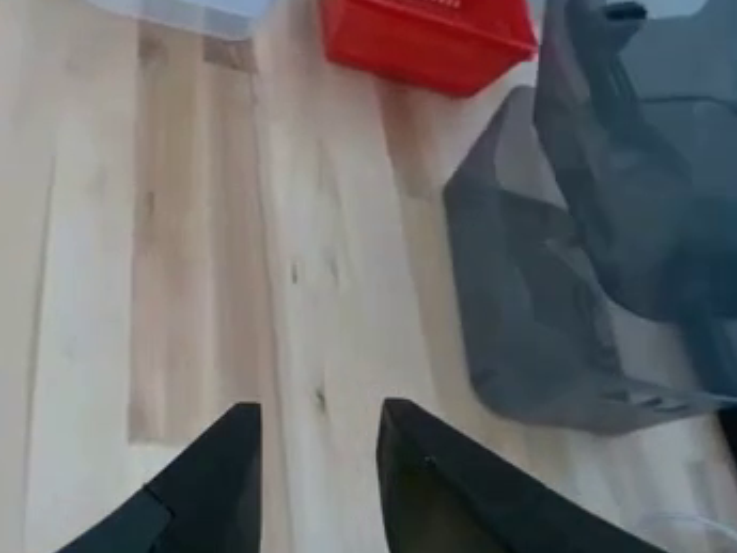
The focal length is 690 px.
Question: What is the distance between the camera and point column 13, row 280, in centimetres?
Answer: around 32.2 centimetres

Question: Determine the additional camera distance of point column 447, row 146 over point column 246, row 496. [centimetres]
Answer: around 45.8 centimetres

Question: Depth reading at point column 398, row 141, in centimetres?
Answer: around 51.2 centimetres

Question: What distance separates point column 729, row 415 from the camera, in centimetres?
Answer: around 51.7 centimetres

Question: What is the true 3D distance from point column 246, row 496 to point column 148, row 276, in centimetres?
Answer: around 30.2 centimetres

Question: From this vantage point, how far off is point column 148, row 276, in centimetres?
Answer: around 36.1 centimetres

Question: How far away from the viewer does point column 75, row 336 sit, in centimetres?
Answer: around 32.4 centimetres

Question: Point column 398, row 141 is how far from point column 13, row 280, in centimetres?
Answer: around 28.9 centimetres

